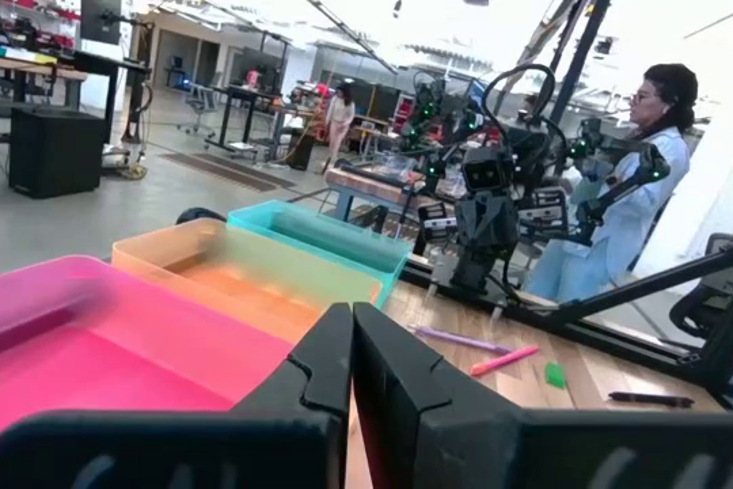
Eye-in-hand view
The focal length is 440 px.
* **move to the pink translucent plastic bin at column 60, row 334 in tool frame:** Left 23.8 cm, down 14.8 cm and forward 23.8 cm
